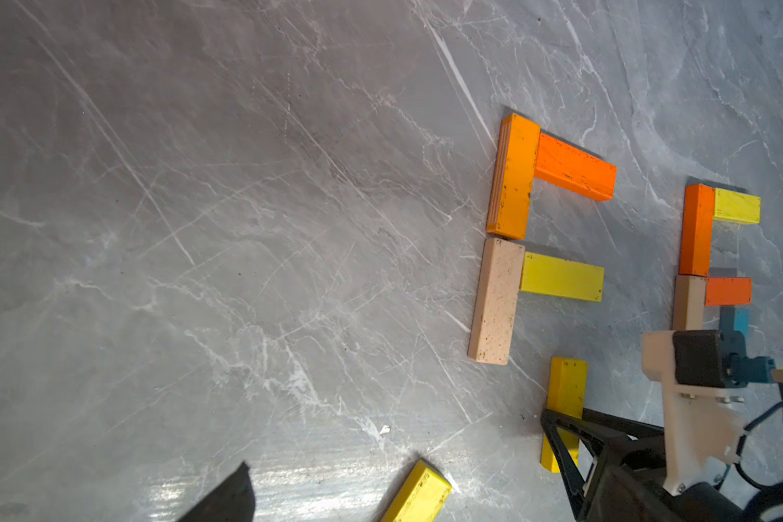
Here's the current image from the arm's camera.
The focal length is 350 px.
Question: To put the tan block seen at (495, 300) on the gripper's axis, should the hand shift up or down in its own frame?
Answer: Down.

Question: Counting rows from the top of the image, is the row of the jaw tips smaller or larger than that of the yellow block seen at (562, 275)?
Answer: Larger.

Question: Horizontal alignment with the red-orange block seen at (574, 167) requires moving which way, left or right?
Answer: Right.

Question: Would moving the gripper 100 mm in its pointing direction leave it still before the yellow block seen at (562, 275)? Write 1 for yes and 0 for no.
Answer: 1

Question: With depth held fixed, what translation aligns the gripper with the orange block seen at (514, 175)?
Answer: Right: 65 mm; up: 41 mm.

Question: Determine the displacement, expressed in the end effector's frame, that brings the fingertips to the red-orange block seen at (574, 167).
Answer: Right: 122 mm; up: 42 mm; forward: 243 mm.

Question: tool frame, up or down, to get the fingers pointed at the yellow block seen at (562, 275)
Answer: Down.

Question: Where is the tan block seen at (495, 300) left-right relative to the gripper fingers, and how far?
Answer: Right: 50 mm.

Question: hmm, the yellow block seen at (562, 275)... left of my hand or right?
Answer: Right.

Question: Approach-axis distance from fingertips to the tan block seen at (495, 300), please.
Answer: 171 mm.

